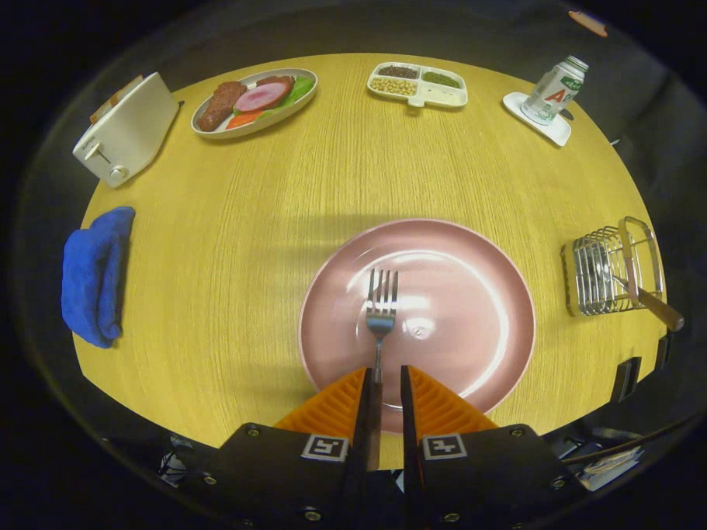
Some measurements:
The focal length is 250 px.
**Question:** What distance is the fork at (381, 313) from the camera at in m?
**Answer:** Close to 0.202 meters.

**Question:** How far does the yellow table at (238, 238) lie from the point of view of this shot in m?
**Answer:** It's 0.233 meters away.

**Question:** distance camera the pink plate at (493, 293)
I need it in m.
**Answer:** Approximately 0.203 meters.

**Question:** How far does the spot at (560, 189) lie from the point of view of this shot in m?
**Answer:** I'd say 0.253 meters.

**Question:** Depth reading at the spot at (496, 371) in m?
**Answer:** 0.182 meters or so.

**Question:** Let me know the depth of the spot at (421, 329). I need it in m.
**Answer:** Estimated at 0.201 meters.

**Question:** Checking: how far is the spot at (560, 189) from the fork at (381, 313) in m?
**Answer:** About 0.316 meters, straight-line.

